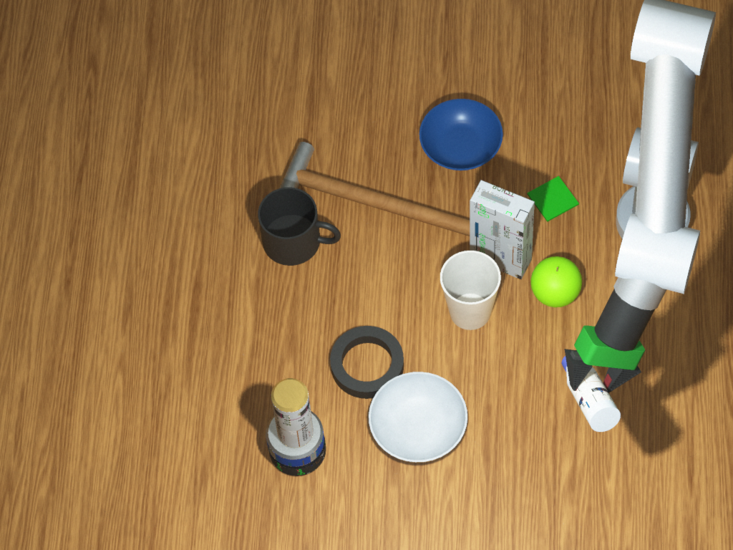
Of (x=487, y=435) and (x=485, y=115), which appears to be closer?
(x=487, y=435)

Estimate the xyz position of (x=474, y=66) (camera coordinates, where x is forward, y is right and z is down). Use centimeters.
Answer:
(386.5, 17.5, -33.8)

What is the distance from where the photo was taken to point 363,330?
3623 mm

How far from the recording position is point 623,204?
369.6 cm

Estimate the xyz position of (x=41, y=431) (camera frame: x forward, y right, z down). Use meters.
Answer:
(3.592, -0.489, 0.236)

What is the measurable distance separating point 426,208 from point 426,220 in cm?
1.8

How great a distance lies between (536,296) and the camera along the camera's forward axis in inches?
142.80

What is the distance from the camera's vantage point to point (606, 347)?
322.0 cm

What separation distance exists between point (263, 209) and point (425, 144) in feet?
0.95

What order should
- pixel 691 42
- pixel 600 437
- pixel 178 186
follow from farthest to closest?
pixel 178 186 → pixel 600 437 → pixel 691 42

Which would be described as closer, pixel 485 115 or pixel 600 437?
pixel 600 437

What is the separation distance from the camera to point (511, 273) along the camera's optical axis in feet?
12.06

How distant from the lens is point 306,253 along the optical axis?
3.69 meters

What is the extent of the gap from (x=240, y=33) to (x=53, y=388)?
693 millimetres

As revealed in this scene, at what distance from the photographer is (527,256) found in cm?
365.5

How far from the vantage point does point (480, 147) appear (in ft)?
12.43

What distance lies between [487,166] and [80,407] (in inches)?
29.42
